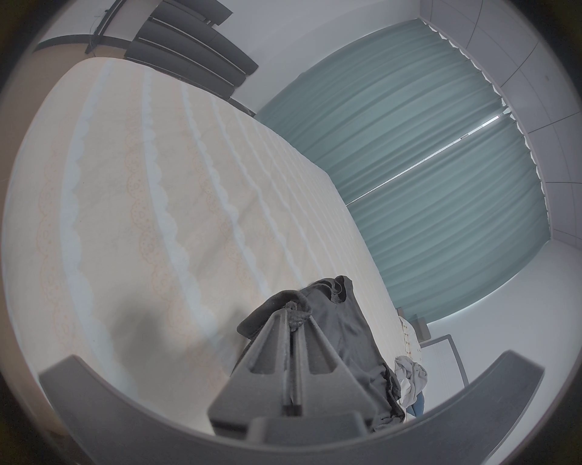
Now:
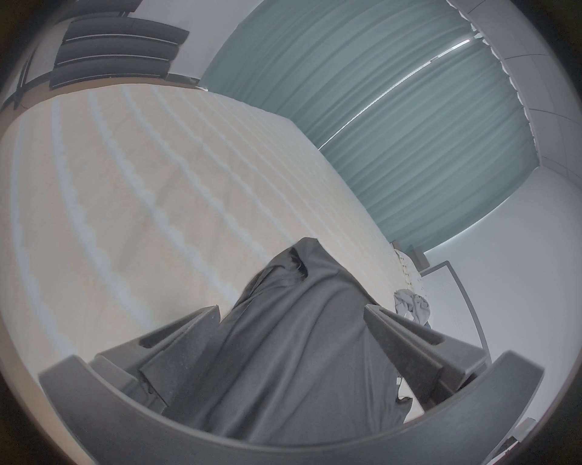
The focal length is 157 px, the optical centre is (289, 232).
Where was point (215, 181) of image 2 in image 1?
[280, 217]
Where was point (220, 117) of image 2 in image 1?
[282, 159]
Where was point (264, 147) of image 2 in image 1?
[311, 196]
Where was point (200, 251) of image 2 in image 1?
[266, 278]
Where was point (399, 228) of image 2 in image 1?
[406, 295]
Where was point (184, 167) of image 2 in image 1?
[259, 196]
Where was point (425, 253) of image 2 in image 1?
[428, 325]
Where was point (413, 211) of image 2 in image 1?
[423, 280]
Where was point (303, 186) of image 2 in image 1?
[336, 239]
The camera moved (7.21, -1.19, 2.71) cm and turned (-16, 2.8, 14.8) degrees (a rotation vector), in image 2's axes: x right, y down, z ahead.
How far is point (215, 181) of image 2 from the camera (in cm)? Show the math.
Match in image 1: (280, 217)
Lens distortion: too large to triangulate
Depth ≈ 22.6 cm
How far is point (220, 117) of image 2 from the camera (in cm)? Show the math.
Match in image 1: (282, 159)
Lens distortion: too large to triangulate
Depth ≈ 34.4 cm
